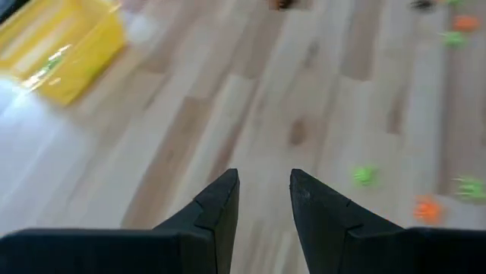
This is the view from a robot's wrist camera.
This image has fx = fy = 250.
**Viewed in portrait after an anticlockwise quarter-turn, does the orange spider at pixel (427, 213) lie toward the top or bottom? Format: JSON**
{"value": "top"}

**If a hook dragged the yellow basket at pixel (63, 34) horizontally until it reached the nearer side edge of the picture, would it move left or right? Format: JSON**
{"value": "left"}

